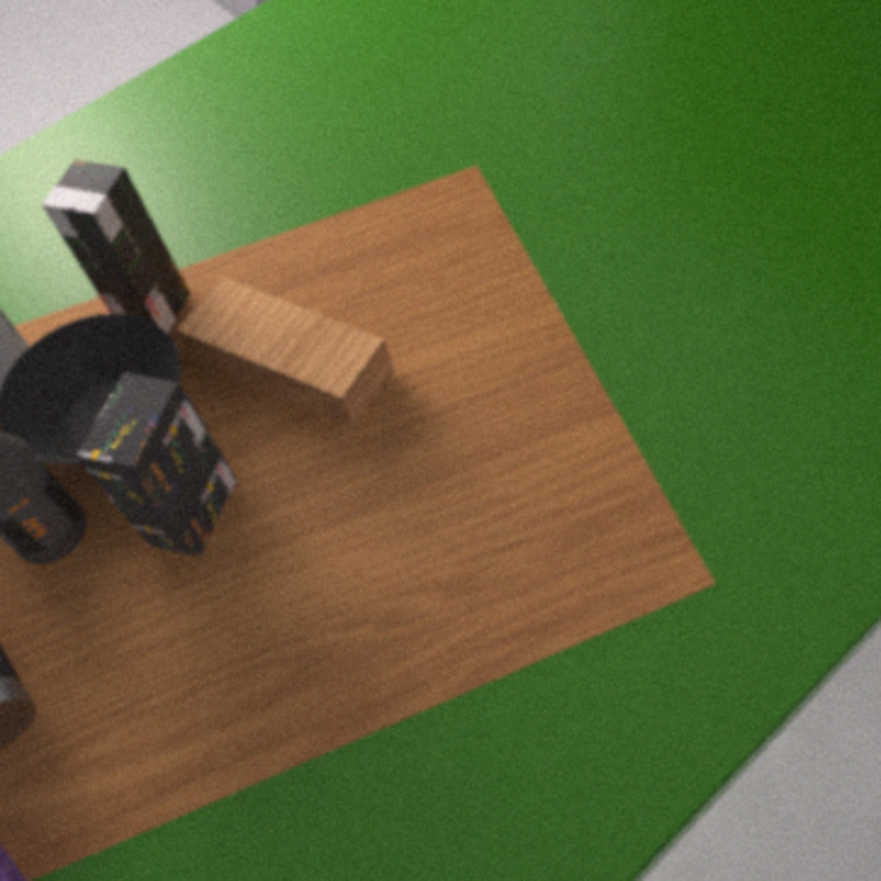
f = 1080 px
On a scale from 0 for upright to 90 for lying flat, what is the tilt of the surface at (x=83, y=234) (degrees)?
approx. 0°
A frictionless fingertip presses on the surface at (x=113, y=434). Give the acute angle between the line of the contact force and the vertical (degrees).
approx. 0°
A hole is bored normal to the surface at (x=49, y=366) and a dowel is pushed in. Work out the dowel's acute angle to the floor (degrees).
approx. 40°
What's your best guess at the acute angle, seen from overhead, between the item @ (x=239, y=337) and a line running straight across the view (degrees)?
approx. 30°
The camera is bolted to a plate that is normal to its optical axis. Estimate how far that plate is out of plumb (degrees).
approx. 57°
